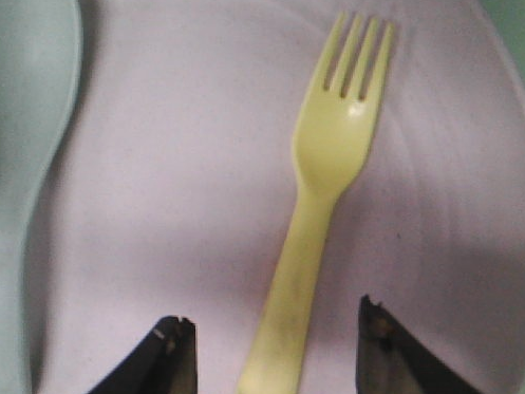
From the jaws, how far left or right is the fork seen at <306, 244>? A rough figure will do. 1 centimetre to the right.
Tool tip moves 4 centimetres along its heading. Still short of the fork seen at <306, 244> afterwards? Yes.
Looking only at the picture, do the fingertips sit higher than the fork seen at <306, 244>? No.
